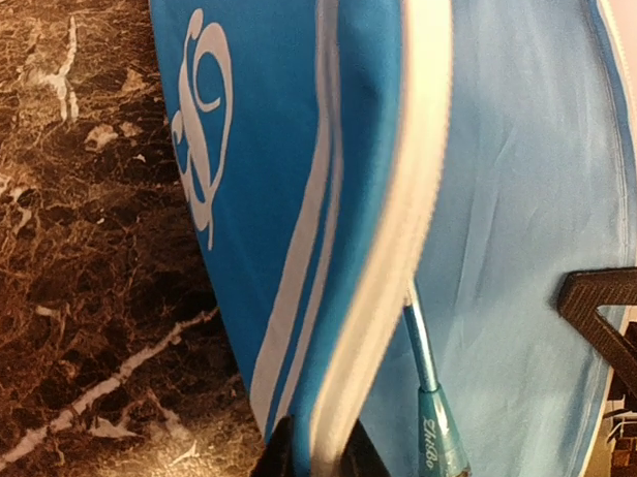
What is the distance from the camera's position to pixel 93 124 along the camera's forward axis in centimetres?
13.8

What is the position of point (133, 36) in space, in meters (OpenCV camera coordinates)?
(-0.101, -0.112, 0.156)

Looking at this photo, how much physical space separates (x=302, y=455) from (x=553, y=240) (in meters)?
0.11

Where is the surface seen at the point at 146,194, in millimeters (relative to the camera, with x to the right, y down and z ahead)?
(-78, -20, 147)

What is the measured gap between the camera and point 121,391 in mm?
122

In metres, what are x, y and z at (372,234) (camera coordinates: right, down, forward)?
(0.009, -0.001, 0.057)

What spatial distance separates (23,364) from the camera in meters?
0.10

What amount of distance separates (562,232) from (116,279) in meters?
0.18

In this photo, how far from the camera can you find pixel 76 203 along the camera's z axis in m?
0.13

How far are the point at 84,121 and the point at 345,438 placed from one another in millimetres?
167

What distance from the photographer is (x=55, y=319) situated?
114 mm

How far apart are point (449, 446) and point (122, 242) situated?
0.516ft

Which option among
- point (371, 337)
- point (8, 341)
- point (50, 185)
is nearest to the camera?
point (371, 337)

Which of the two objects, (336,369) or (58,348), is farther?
(58,348)

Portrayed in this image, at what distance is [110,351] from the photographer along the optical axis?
124 millimetres

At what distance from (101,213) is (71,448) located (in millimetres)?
103

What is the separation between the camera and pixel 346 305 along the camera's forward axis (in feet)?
0.20

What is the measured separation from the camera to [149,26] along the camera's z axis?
16.2 centimetres

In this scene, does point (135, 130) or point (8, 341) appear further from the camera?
point (135, 130)

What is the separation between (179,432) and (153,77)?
17.3 centimetres

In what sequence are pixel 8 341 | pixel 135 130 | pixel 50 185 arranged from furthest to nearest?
pixel 135 130, pixel 50 185, pixel 8 341

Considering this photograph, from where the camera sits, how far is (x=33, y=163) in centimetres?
11.9

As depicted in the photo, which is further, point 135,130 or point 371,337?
point 135,130
